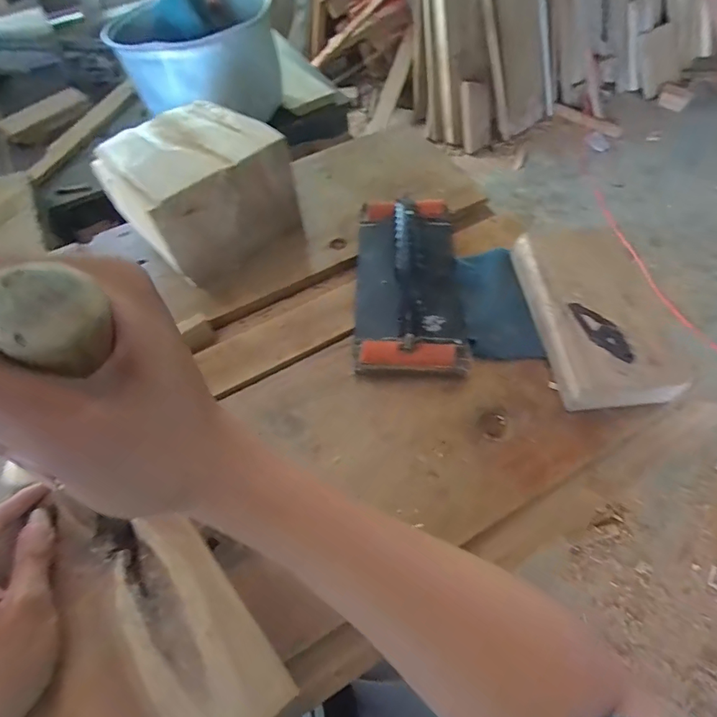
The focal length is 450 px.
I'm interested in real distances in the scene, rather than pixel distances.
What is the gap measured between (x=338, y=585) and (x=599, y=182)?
85.17 inches

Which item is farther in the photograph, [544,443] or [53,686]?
[544,443]

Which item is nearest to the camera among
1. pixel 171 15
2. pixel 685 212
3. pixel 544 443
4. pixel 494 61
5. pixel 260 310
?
pixel 544 443

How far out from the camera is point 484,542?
33.3 centimetres

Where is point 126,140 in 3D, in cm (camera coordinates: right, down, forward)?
(-22.4, -21.1, 43.5)

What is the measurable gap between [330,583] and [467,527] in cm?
10.6

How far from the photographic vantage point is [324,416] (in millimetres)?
383

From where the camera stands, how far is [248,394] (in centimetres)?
40.4

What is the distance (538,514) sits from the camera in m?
0.347

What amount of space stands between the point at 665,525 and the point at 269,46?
1.376m

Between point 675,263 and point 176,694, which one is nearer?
point 176,694

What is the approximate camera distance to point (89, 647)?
27.2 cm

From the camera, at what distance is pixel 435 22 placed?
1955mm

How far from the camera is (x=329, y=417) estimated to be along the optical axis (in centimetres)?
38.2

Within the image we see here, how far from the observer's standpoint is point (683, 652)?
3.427 ft

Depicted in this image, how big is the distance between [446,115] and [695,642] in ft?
6.941

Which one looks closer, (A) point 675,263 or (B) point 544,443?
(B) point 544,443

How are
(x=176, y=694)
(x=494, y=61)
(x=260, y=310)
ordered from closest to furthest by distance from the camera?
1. (x=176, y=694)
2. (x=260, y=310)
3. (x=494, y=61)

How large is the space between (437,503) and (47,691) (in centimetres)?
26.8

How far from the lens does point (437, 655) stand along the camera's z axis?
298 millimetres

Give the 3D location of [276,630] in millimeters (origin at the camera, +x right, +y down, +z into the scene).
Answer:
(-55, 182, 301)

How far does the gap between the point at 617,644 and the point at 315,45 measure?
9.016 feet

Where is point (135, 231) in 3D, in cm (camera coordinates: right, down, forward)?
(-25.1, -14.3, 50.6)
